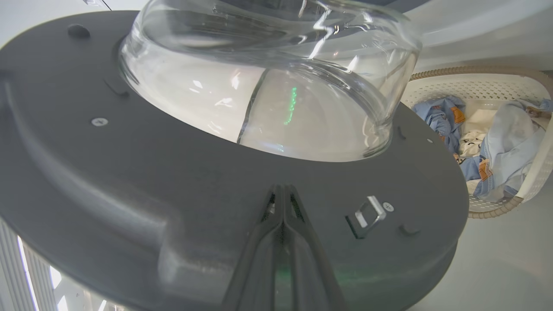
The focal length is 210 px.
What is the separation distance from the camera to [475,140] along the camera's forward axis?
414mm

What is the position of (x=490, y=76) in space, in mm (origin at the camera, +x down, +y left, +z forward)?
(-127, -352, 333)

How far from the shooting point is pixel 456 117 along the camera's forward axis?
0.43 meters

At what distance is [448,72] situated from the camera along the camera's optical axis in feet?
1.23

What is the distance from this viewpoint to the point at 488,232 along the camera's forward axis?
0.41 metres

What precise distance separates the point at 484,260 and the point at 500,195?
0.516ft

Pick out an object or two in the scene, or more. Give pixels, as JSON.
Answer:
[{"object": "latch hook", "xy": [367, 216]}]

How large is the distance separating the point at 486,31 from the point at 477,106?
0.771 ft

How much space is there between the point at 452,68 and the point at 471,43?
8.6 cm

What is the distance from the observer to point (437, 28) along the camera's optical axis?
281 millimetres

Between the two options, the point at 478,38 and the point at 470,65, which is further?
the point at 470,65

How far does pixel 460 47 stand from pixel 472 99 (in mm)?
181

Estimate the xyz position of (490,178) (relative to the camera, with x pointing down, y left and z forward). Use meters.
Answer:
(0.043, -0.389, 0.370)

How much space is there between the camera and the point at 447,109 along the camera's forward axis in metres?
0.44

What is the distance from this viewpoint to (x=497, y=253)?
0.39m

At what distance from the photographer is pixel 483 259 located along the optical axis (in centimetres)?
40.7

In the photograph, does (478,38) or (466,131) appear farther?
(466,131)
